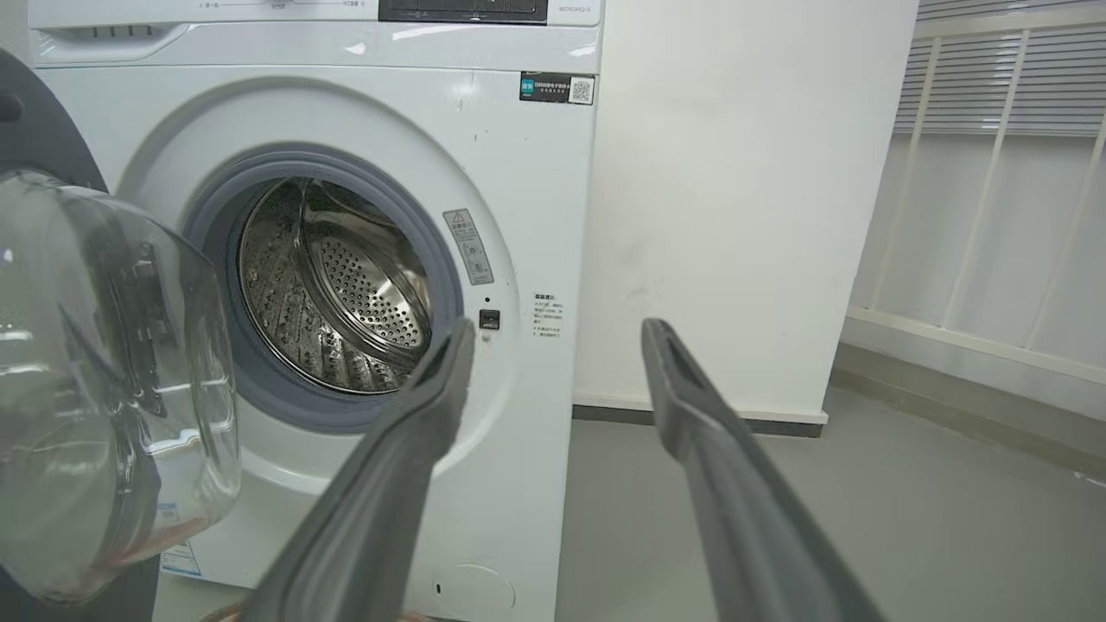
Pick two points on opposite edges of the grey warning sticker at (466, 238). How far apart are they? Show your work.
Real span ≈ 8.2 cm
Endpoints: (455, 210), (485, 283)
Apparent span = √((485 - 455)² + (283 - 210)²) = 79 px
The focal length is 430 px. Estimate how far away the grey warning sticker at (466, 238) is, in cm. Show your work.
Depth = focal length × real span / apparent span = 430 × 8.2 / 79 = 44.6 cm
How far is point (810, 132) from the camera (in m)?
0.891
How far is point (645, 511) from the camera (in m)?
0.861
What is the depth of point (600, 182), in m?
0.973
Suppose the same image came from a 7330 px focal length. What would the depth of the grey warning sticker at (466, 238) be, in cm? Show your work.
Depth = focal length × real span / apparent span = 7330 × 8.2 / 79 = 760.8 cm
